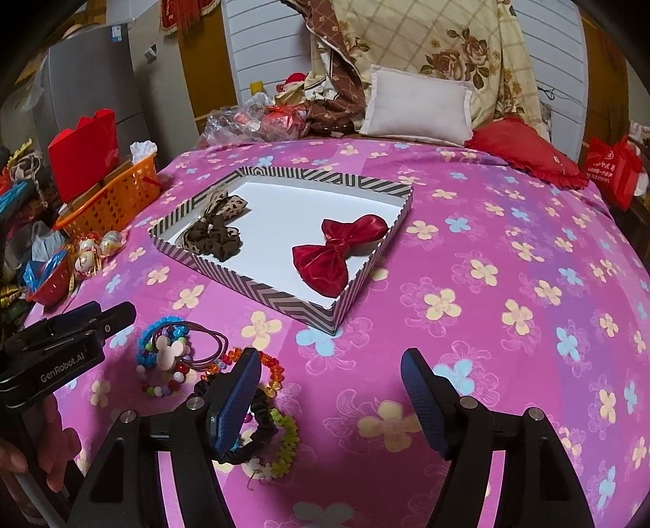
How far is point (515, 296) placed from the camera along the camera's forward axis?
0.695ft

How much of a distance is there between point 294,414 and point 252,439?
3.6 centimetres

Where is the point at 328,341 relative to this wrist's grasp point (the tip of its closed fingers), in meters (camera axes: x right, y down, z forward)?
(0.000, 0.007, 0.076)

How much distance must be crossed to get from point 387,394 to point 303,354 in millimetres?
74

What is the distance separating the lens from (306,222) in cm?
32.5

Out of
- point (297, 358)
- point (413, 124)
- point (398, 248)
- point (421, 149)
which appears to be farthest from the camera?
point (413, 124)

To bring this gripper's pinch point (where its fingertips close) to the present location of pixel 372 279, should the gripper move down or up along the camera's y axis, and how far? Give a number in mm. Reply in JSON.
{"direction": "up", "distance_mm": 46}

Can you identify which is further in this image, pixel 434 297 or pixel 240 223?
pixel 240 223

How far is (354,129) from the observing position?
797mm

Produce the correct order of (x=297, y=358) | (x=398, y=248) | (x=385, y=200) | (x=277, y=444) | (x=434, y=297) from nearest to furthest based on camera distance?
(x=277, y=444), (x=297, y=358), (x=434, y=297), (x=398, y=248), (x=385, y=200)

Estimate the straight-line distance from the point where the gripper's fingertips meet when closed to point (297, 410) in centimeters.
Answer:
6.7

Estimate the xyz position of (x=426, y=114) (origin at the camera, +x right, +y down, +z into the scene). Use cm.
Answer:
(35.2, -61.5, 67.6)

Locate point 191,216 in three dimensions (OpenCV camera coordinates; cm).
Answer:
(-23.3, -12.5, 37.2)

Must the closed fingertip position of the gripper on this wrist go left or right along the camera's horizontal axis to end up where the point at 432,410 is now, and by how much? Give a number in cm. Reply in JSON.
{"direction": "right", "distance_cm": 3.6}

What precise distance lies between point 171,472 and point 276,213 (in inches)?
13.58

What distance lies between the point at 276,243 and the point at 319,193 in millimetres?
133

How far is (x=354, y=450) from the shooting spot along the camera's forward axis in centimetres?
14.3

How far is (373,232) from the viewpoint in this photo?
24.7cm

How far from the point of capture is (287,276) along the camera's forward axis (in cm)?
26.0

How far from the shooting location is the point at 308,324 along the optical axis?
215 mm

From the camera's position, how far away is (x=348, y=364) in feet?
0.619

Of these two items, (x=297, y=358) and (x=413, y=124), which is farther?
(x=413, y=124)

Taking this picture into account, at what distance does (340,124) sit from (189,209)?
26.57 inches

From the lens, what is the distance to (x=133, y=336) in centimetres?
22.4

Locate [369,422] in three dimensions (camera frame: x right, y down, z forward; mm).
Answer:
(30, 93, 155)

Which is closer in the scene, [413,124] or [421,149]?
[421,149]

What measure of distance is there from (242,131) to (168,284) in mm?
826
